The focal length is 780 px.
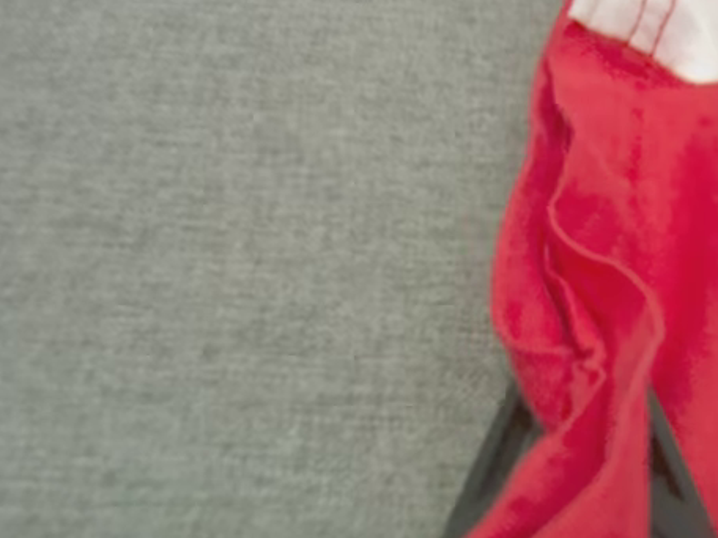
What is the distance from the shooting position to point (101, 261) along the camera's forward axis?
123mm

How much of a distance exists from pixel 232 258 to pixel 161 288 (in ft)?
0.035

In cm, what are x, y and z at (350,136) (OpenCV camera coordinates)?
(-0.1, -2.2, 13.5)

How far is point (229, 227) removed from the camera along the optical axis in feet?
0.410

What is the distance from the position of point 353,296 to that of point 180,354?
24mm

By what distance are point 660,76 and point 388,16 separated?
5.4cm

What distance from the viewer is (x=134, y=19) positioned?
0.158m

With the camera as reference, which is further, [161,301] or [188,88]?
[188,88]

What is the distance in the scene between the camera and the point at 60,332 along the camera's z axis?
0.383ft

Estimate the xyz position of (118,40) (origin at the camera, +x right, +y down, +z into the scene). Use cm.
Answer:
(-4.1, -4.0, 15.4)

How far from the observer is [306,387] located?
107 mm

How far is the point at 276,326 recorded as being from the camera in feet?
0.372

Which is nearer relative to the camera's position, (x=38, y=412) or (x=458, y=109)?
(x=38, y=412)

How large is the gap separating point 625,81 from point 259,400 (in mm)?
79

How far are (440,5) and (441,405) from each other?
87 mm

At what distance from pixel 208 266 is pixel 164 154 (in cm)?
2.5

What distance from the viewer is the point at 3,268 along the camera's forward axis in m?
0.124

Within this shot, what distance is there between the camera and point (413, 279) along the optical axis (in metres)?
0.116

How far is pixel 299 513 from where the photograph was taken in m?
0.097

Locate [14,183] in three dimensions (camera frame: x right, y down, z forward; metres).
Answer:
(-0.051, -0.013, 0.135)

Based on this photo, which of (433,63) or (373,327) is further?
(433,63)
